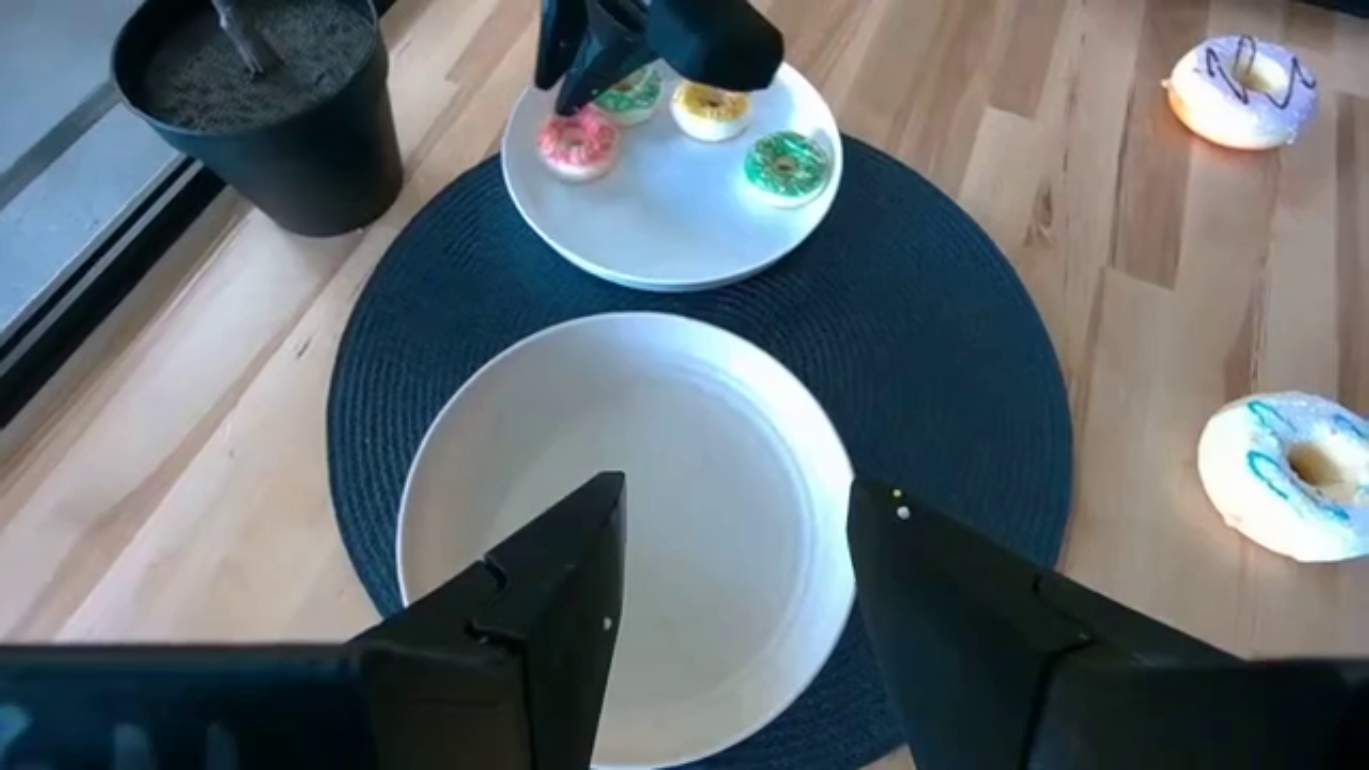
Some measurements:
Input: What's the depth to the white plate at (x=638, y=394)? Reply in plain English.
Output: Approximately 347 mm.
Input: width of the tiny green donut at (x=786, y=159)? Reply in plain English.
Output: It's about 47 mm across.
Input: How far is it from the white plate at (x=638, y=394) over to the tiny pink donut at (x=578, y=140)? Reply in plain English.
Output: They're about 163 mm apart.
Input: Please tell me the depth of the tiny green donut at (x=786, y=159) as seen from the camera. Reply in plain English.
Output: Estimated at 402 mm.
